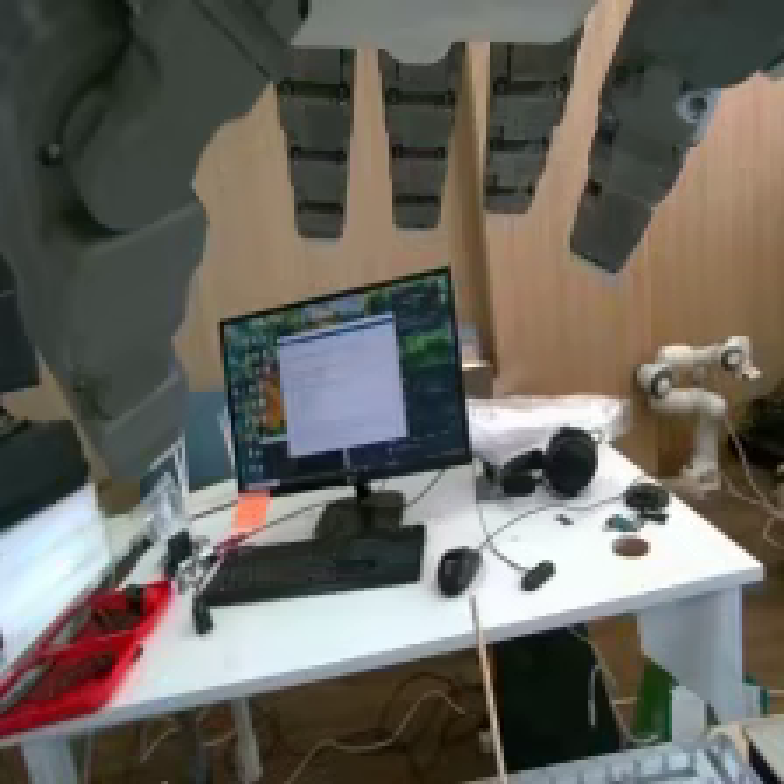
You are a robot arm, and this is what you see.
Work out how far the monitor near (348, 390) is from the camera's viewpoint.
I'd estimate 107.4 cm.

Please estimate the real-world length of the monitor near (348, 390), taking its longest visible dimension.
Roughly 53.3 cm.

